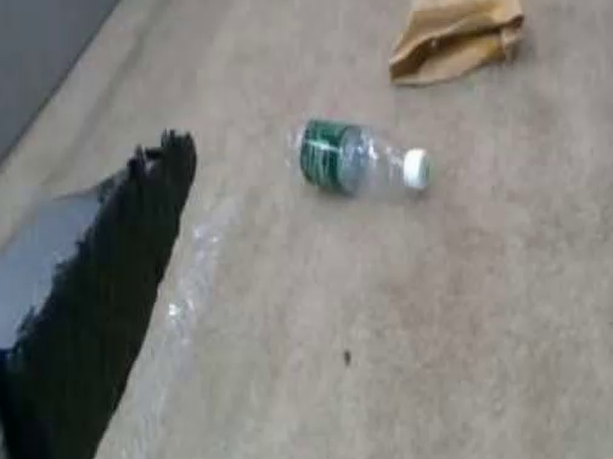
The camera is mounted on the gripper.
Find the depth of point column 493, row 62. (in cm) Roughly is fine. 72 cm
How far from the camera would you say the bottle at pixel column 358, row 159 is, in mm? 654 mm
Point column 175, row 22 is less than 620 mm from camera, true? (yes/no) No
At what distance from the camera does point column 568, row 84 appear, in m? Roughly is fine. 0.65 m
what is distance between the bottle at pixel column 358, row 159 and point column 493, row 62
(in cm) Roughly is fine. 22 cm
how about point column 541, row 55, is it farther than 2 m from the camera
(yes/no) No
